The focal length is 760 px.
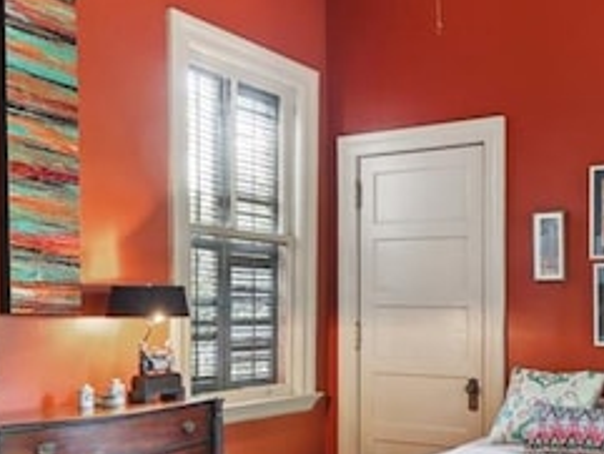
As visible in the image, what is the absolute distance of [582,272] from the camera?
3.69m

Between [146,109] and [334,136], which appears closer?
[146,109]

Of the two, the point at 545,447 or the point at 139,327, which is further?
the point at 139,327

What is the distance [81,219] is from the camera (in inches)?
138

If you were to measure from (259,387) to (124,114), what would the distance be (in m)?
1.58

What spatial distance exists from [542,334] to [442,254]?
74cm

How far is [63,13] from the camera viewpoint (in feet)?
11.5

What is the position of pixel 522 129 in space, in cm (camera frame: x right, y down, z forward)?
(119, -53, 398)

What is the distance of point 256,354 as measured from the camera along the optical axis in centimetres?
433

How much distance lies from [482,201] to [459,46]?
2.95 ft

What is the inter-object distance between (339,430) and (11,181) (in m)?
2.26

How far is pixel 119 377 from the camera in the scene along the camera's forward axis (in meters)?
3.58

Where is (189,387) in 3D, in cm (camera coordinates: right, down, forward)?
(-52, 80, 390)

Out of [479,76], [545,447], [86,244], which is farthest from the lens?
[479,76]

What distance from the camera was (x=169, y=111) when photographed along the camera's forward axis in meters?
3.91

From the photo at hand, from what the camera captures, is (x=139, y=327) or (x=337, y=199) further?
(x=337, y=199)

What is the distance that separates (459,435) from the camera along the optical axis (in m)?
4.01

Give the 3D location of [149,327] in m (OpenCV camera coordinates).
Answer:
(-0.67, 0.48, 3.76)

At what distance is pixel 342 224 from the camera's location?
463 centimetres

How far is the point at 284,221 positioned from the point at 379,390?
112 centimetres

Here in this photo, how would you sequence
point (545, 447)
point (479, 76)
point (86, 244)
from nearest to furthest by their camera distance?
point (545, 447), point (86, 244), point (479, 76)

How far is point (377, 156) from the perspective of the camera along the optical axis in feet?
15.0

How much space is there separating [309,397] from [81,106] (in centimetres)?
195
